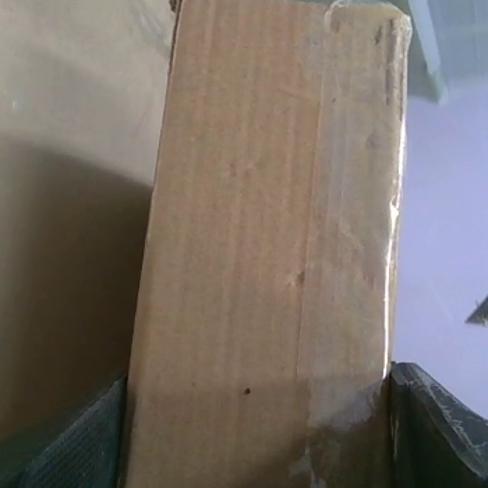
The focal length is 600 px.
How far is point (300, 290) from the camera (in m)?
0.138
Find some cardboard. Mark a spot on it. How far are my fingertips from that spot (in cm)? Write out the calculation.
Where the fingertips would meet: at (268, 373), depth ~ 14.8 cm
Cardboard: at (255, 477), depth ~ 12.9 cm
Ahead = object depth - fingertip depth = 12.9 - 14.8 = -1.9 cm
Right of the fingertips ~ -0.2 cm
Down from the fingertips ~ 2.0 cm
Total distance = sqrt(ahead**2 + right**2 + down**2) = sqrt((-1.9)**2 + (-0.2)**2 + 2.0**2) = 2.8 cm
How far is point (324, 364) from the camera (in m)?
0.135
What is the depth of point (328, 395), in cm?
13.4
